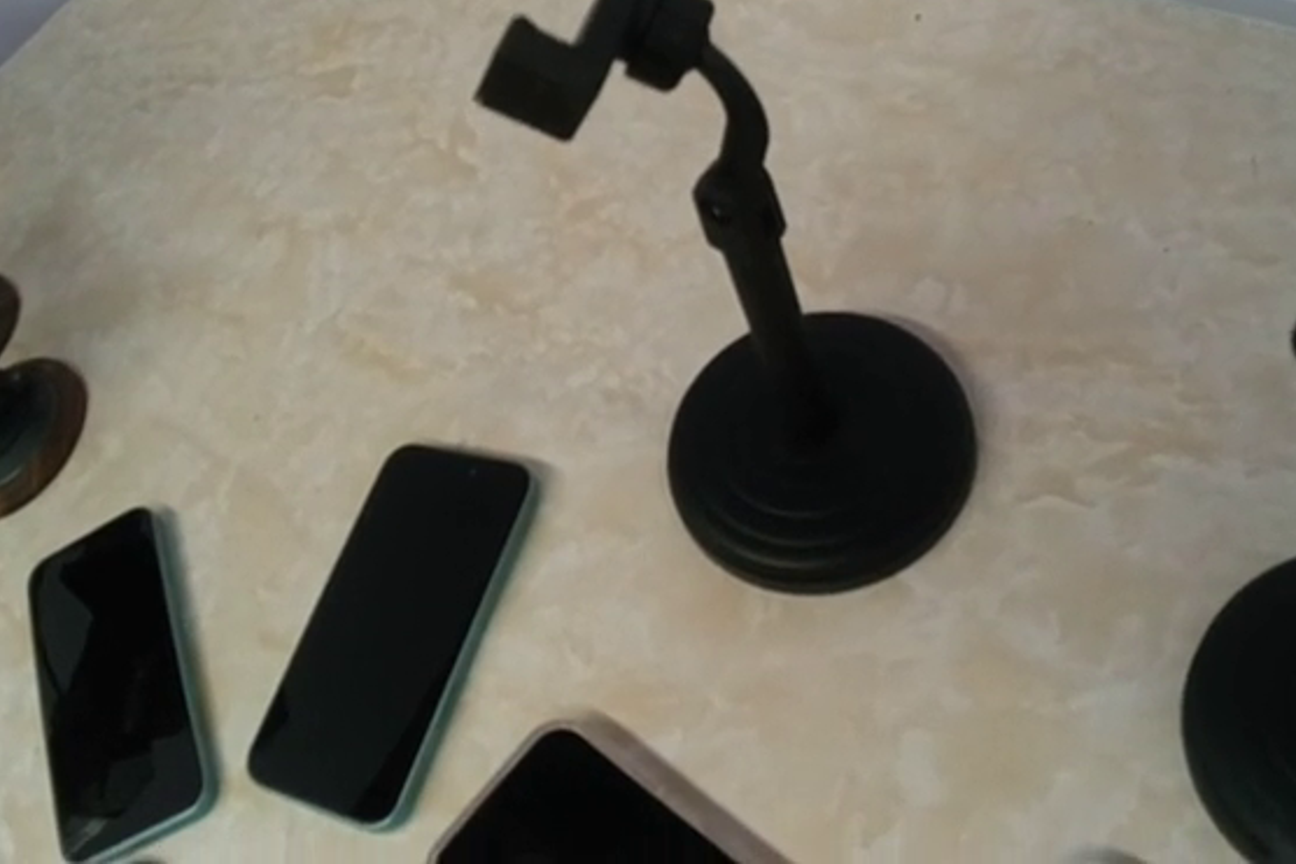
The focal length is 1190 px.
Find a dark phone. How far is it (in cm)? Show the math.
Pixel: (383, 648)
Edge pixels: (316, 805), (469, 455)
Apparent size = √((469 - 316)² + (805 - 455)²) = 382 px
Real size ≈ 14.4 cm
Depth = focal length × real size / apparent size = 1190 × 14.4 / 382 = 44.9 cm
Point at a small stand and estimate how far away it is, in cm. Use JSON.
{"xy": [823, 443], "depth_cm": 41.6}
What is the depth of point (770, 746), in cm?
37.3
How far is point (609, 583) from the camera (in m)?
0.42
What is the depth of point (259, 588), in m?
0.46
